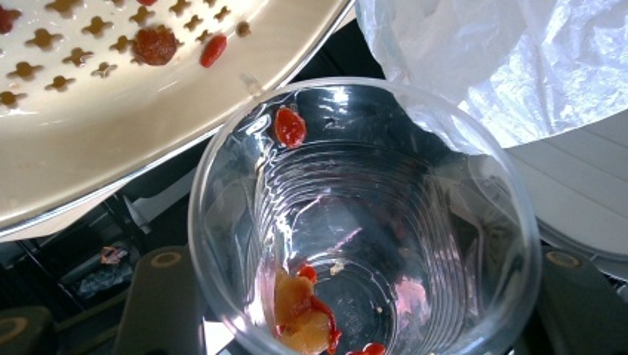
Prompt: Is pixel <585, 80> nearer the camera than pixel <602, 201>, or is it the reverse?
Response: pixel <585, 80>

Prompt: Compared with pixel <625, 225>, is pixel <459, 96> closer to the camera? Reply YES or NO.
Response: YES

Prompt: Distance between pixel <625, 225> and pixel <585, 80> please
[cm] Digits only.
Response: 19.4

Prompt: Which sits closer to the camera, pixel <599, 289> or pixel <579, 39>, in this frame?
Response: pixel <599, 289>

Prompt: From this vantage point, how far off is pixel <569, 49>? [cm] Digits only.
Response: 15.9

Prompt: From pixel <579, 39>, how far is pixel <599, 289>? [cm] Digits only.
Response: 14.8

